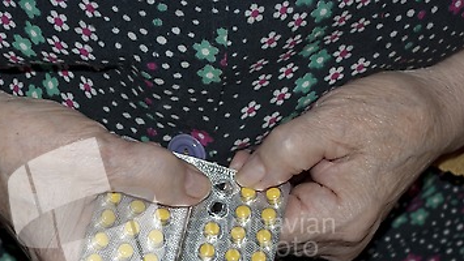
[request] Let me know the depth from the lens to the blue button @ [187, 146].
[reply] 70.0 centimeters.
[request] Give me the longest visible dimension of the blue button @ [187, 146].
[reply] 1.9 centimeters.
